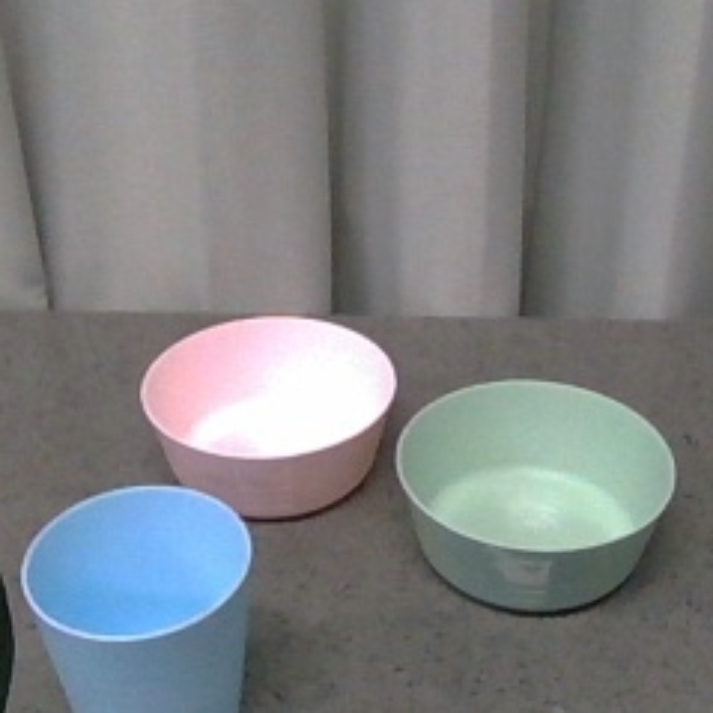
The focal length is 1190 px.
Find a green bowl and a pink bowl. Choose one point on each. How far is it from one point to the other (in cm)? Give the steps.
Green bowl: at (538, 484), depth ~ 55.4 cm
Pink bowl: at (267, 410), depth ~ 60.9 cm
Offset across the image ~ 13.5 cm
Depth offset = 60.9 - 55.4 = 5.5 cm
Total distance = sqrt(offset across the image**2 + depth offset**2) = sqrt(13.5**2 + 5.5**2) = 14.6 cm
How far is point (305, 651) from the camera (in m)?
0.473
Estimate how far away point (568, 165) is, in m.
0.699
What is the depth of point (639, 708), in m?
0.446
